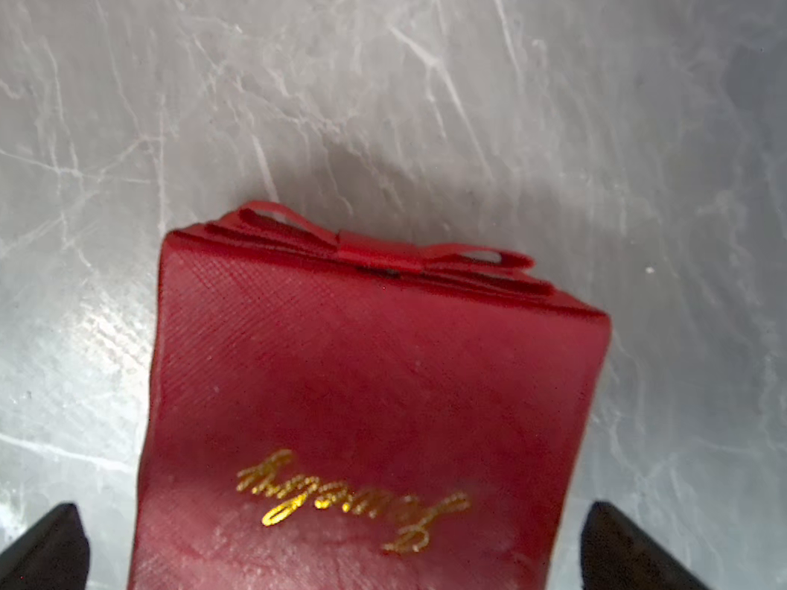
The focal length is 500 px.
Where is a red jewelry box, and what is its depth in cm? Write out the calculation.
Position in the image: (358, 426)
Edges: (148, 424), (563, 509)
Size in the image = √((563 − 148)² + (509 − 424)²) = 424 px
Actual size ≈ 8.1 cm
Distance = focal length × actual size / size in the image = 500 × 8.1 / 424 = 9.6 cm
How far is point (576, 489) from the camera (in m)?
0.13
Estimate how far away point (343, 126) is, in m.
0.12
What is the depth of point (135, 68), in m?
0.12
